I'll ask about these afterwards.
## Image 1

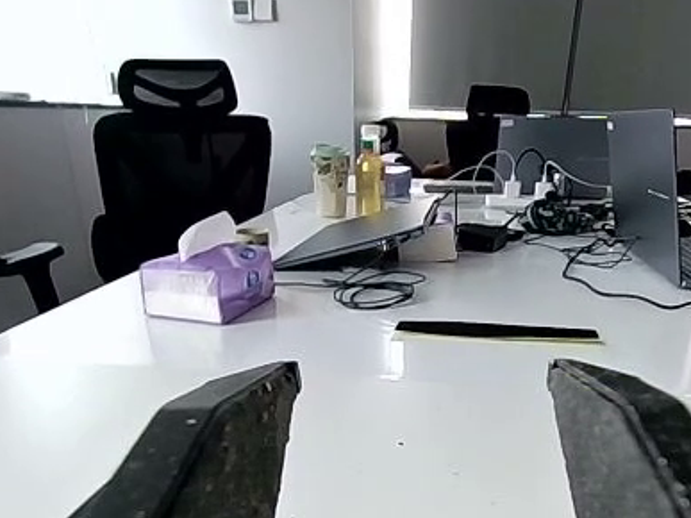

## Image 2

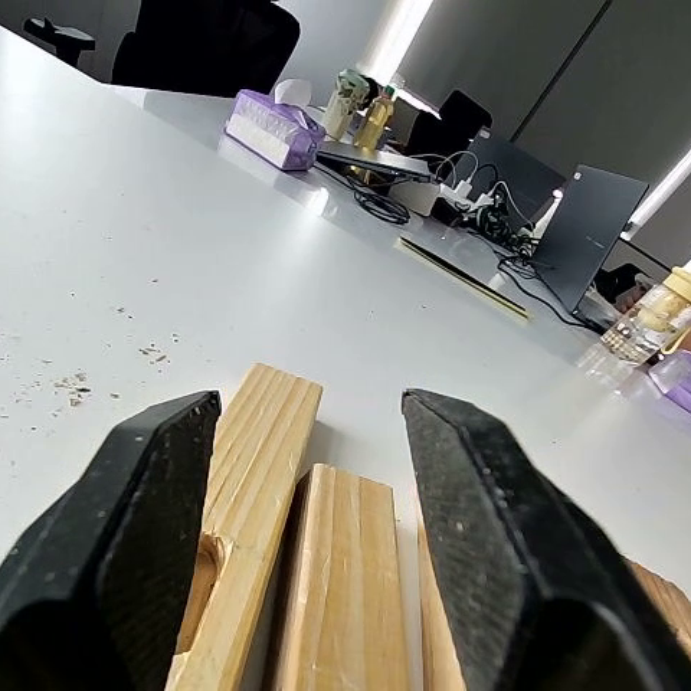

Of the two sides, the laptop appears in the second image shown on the right.
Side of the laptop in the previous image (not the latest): right.
